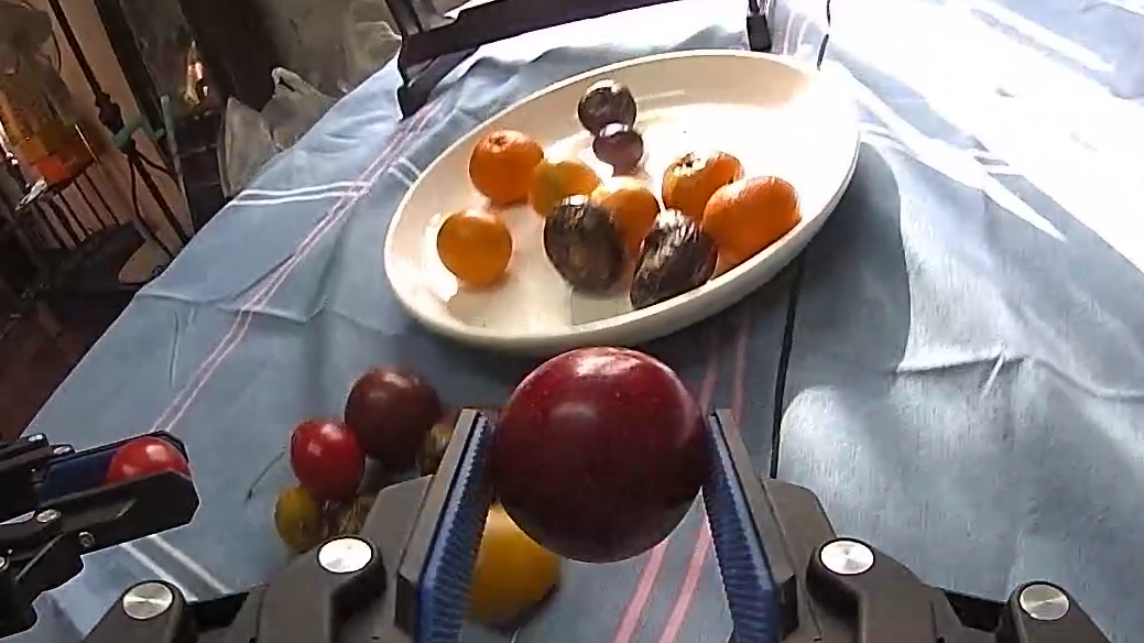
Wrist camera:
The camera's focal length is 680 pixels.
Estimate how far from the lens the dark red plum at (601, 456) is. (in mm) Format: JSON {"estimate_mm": 107}
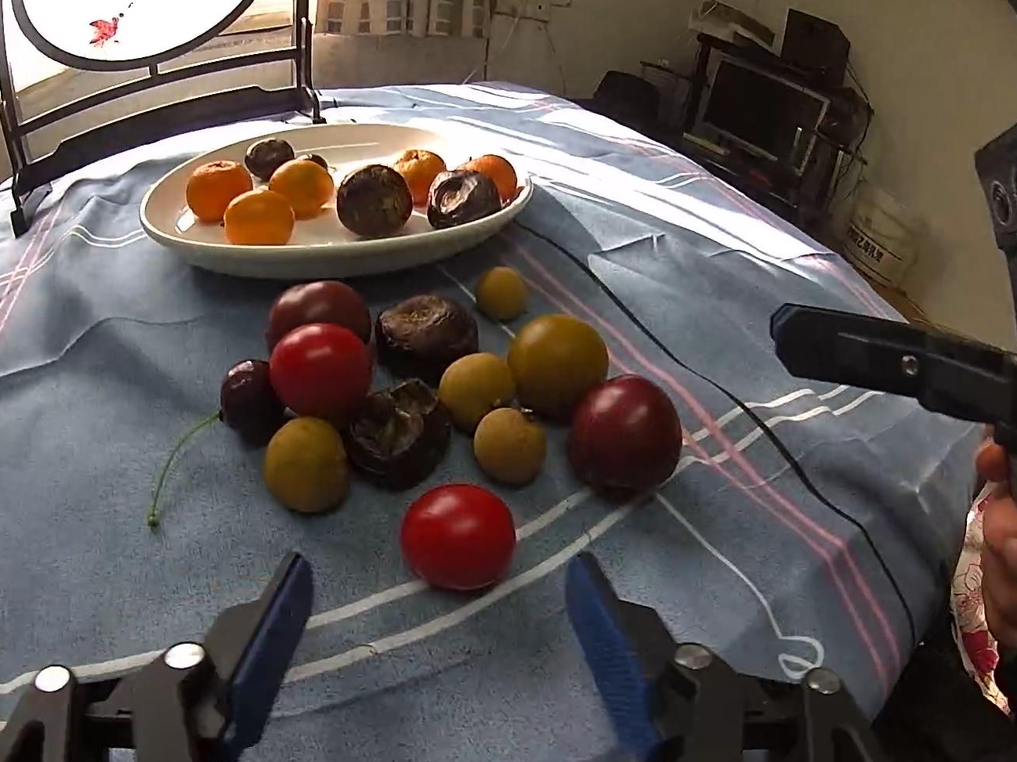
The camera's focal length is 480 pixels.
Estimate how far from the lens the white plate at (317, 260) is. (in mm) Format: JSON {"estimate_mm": 200}
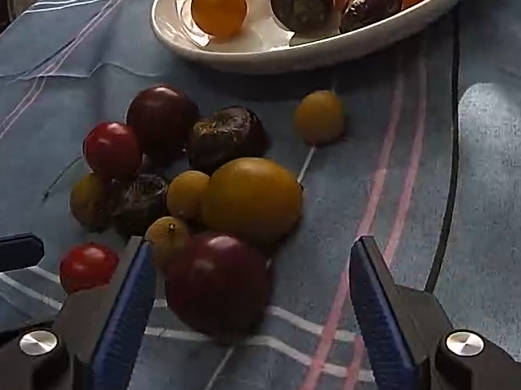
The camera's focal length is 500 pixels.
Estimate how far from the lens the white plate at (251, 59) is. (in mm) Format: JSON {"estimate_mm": 262}
